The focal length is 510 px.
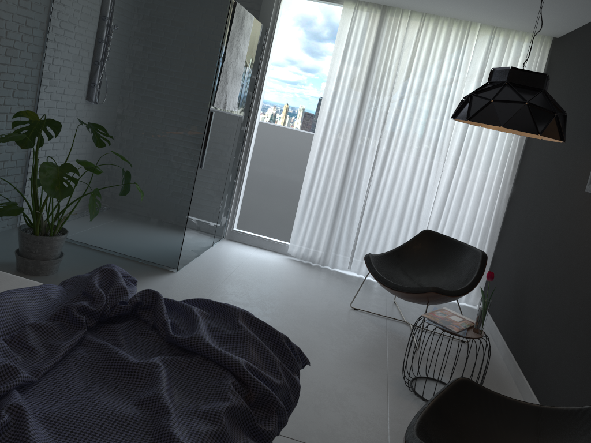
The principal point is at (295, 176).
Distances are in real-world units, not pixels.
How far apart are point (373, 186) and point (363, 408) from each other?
2435 millimetres

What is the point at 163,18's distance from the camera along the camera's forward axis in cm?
377

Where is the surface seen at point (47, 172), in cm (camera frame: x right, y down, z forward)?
(-141, -2, 290)

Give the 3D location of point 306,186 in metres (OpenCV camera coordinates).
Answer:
(0.11, 0.10, 4.89)

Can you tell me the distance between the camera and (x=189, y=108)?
381cm

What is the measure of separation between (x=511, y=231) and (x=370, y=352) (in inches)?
69.6

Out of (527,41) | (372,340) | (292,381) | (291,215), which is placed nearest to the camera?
(292,381)

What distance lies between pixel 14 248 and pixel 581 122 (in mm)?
4026

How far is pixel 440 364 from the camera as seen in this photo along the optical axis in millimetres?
3368

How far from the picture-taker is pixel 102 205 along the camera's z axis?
4009 millimetres

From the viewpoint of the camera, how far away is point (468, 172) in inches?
180

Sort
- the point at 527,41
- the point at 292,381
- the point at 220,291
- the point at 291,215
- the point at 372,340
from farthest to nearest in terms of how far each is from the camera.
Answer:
the point at 291,215 → the point at 527,41 → the point at 220,291 → the point at 372,340 → the point at 292,381

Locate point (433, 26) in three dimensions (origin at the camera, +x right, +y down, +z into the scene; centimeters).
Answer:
(122, -132, 451)

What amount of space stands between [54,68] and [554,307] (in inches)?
153

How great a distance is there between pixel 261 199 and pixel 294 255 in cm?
65

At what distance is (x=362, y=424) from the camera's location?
251cm

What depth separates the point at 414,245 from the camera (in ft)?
13.9

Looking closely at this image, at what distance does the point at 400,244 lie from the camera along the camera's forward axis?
188 inches

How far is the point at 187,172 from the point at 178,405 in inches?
99.8

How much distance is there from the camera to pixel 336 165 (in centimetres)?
482

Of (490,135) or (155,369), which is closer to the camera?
(155,369)

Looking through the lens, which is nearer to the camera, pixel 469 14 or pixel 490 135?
pixel 469 14

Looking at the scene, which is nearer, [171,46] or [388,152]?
[171,46]
